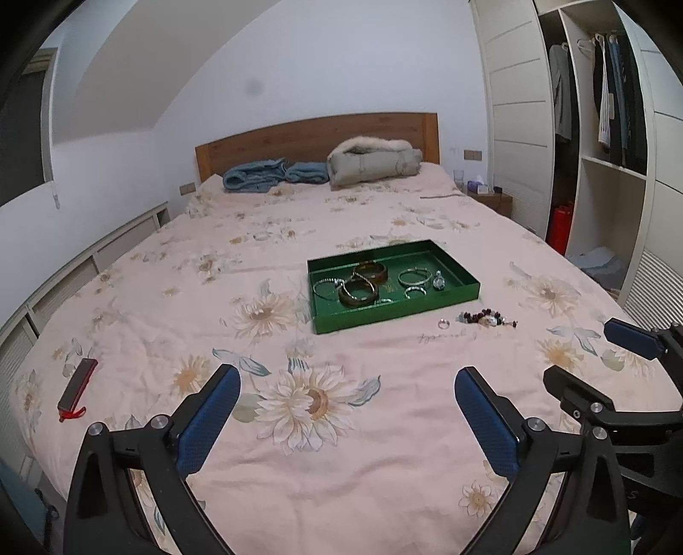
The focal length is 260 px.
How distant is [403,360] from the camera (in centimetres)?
34.4

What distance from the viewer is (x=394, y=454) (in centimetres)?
23.2

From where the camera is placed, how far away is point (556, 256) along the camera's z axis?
55.1cm

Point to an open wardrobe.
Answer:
[605,141]

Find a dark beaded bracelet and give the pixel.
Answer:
[488, 318]

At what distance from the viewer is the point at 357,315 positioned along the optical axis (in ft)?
1.342

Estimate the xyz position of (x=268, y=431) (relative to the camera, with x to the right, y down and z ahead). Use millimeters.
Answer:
(-91, 162, 262)

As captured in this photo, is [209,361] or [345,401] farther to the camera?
[209,361]

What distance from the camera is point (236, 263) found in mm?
681

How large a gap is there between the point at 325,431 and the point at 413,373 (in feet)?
0.440

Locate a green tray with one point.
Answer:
(467, 284)

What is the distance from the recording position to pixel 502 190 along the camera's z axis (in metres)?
1.657

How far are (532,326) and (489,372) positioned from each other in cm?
13.7

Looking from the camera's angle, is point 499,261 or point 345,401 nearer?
point 345,401

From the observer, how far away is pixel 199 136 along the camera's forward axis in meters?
1.576

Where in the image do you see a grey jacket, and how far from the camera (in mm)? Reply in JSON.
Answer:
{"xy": [373, 161], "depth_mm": 1320}

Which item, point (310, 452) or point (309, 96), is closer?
point (310, 452)

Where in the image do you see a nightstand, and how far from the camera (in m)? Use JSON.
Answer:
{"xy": [490, 199], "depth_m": 1.522}

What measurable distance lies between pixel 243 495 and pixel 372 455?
0.144 m

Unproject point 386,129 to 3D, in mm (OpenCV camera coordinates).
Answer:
(278, -1139, 1600)

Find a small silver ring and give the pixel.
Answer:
[443,324]

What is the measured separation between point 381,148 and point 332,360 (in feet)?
4.557

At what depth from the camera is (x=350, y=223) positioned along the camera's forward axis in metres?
0.873
